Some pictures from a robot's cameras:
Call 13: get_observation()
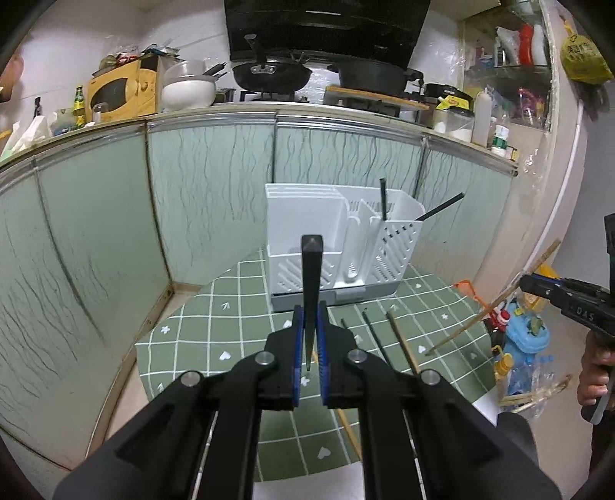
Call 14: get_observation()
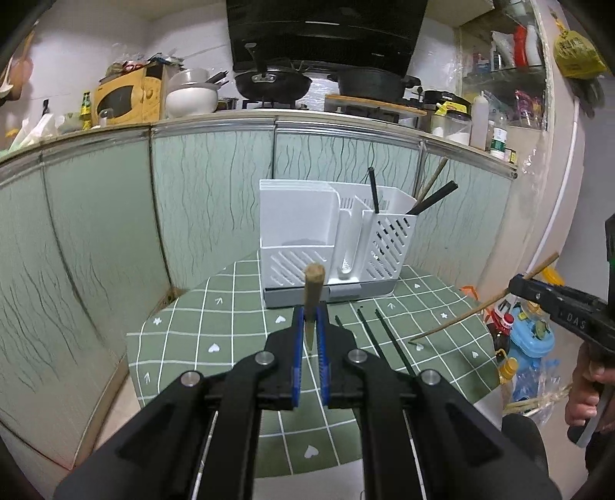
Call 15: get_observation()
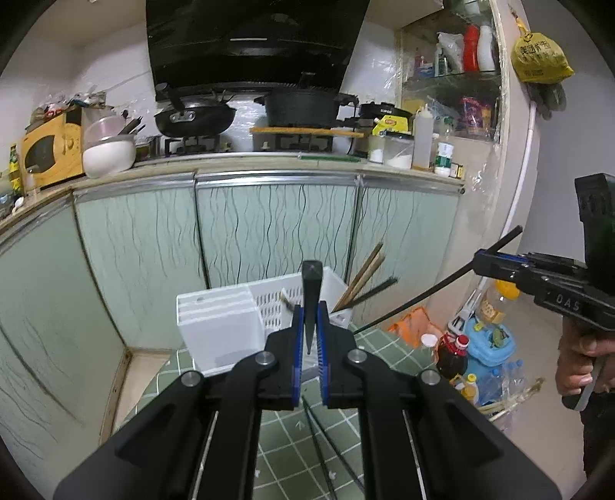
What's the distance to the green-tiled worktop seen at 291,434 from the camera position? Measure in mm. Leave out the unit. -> 288
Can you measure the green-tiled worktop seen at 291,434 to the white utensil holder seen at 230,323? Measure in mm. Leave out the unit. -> 205
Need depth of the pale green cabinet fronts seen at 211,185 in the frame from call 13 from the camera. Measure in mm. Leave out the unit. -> 690
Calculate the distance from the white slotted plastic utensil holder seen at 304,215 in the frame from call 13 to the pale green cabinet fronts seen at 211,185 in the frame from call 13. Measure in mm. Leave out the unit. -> 510
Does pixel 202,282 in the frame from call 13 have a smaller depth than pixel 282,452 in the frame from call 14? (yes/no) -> No
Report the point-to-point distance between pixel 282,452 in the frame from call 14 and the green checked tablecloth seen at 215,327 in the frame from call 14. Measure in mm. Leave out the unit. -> 200
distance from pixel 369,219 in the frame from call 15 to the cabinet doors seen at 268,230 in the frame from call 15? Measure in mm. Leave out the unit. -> 300
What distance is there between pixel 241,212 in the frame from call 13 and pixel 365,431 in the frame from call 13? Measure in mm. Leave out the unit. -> 754
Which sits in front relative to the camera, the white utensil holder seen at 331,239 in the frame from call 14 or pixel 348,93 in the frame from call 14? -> white utensil holder seen at 331,239 in the frame from call 14
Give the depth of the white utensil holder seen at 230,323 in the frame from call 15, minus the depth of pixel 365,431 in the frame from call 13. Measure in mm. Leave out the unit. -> 227
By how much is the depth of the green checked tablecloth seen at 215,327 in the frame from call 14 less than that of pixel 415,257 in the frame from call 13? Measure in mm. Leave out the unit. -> 488
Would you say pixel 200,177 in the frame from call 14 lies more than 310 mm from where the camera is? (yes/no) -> Yes
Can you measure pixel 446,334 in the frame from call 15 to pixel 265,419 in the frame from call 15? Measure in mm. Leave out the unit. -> 643
